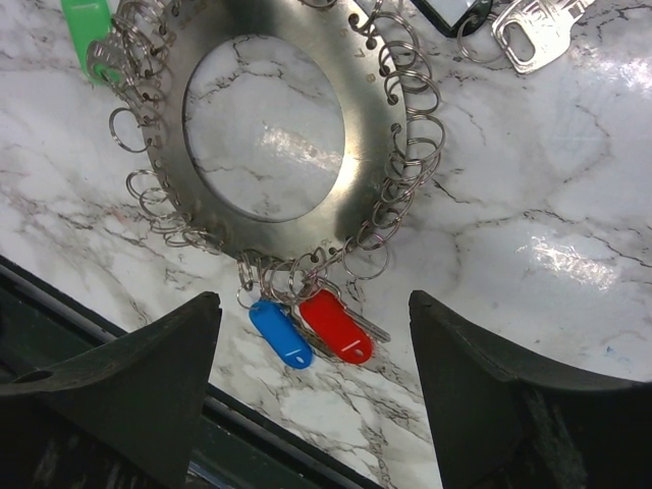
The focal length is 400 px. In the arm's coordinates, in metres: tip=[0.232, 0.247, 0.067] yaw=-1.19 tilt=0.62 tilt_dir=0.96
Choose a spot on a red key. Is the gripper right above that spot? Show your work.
Red key: pixel (322, 311)
Going straight down, the gripper lands at: (355, 251)
Gap right in the image ≈ -0.017 m
Gap up in the image ≈ -0.035 m
Image right, in the arm's axes = (cos(yaw), sin(yaw)) = (cos(-1.19), sin(-1.19)) = (0.372, -0.928)
Image up, in the arm's axes = (-sin(yaw), cos(yaw)) = (0.928, 0.372)
Move = gap right × image right + gap up × image up = -0.017 × (0.372, -0.928) + (-0.035) × (0.928, 0.372) = (-0.039, 0.003) m
Target = tip + move = (0.232, 0.247) + (-0.039, 0.003) = (0.193, 0.250) m
Length of the move = √((-0.039)² + 0.003²) = 0.039 m
Lined up (within 0.02 m)? 0.039 ≥ 0.02, so no
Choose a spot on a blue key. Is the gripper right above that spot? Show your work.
Blue key: pixel (268, 318)
Going straight down, the gripper lands at: (355, 251)
Gap right in the image ≈ -0.051 m
Gap up in the image ≈ -0.046 m
Image right, in the arm's axes = (cos(yaw), sin(yaw)) = (cos(-1.19), sin(-1.19)) = (0.372, -0.928)
Image up, in the arm's axes = (-sin(yaw), cos(yaw)) = (0.928, 0.372)
Move = gap right × image right + gap up × image up = -0.051 × (0.372, -0.928) + (-0.046) × (0.928, 0.372) = (-0.062, 0.030) m
Target = tip + move = (0.232, 0.247) + (-0.062, 0.030) = (0.170, 0.277) m
Length of the move = √((-0.062)² + 0.030²) = 0.069 m
Lined up (within 0.02 m)? 0.069 ≥ 0.02, so no
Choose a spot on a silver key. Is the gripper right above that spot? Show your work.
Silver key: pixel (546, 20)
Going straight down, the gripper lands at: (355, 251)
Gap right in the image ≈ 0.068 m
Gap up in the image ≈ 0.094 m
Image right, in the arm's axes = (cos(yaw), sin(yaw)) = (cos(-1.19), sin(-1.19)) = (0.372, -0.928)
Image up, in the arm's axes = (-sin(yaw), cos(yaw)) = (0.928, 0.372)
Move = gap right × image right + gap up × image up = 0.068 × (0.372, -0.928) + 0.094 × (0.928, 0.372) = (0.113, -0.028) m
Target = tip + move = (0.232, 0.247) + (0.113, -0.028) = (0.345, 0.219) m
Length of the move = √(0.113² + (-0.028)²) = 0.116 m
Lined up (within 0.02 m)? 0.116 ≥ 0.02, so no
